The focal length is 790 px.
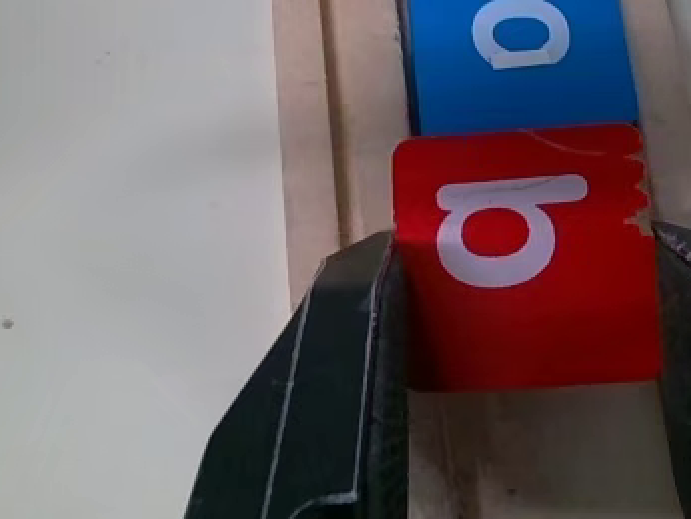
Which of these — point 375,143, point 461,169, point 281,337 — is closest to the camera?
point 281,337

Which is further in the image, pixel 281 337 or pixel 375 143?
pixel 375 143

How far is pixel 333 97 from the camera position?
0.419ft

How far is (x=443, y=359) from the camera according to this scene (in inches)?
3.73

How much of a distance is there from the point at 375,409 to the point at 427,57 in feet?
0.224

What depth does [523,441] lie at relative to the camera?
0.357ft

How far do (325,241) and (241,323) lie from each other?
18 mm

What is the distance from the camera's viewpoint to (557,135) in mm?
97

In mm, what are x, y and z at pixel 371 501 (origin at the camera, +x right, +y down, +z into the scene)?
(2, 19, 63)

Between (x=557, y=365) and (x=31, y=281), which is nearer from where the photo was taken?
(x=557, y=365)

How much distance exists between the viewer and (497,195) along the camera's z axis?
9.6cm

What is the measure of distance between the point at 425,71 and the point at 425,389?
50 millimetres

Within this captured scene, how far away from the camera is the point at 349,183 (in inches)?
4.86

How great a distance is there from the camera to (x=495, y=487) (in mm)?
108

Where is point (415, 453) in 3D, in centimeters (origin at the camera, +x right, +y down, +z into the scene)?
(1.0, 2.6, 11.0)

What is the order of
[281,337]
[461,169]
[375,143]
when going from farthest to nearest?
[375,143] → [461,169] → [281,337]

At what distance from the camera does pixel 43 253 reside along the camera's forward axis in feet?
0.431

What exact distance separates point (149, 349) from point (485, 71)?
66 millimetres

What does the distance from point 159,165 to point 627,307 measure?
0.258 feet

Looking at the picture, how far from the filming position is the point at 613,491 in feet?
0.347

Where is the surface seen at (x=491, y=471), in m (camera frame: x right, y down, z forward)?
(0.020, 0.029, 0.108)

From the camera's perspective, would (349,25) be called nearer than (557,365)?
No

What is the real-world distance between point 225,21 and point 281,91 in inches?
0.74
